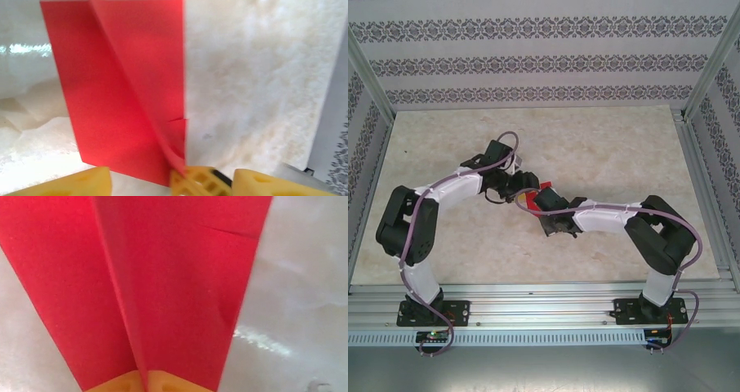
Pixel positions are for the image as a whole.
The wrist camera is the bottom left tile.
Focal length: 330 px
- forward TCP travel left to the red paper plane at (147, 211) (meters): 0.028
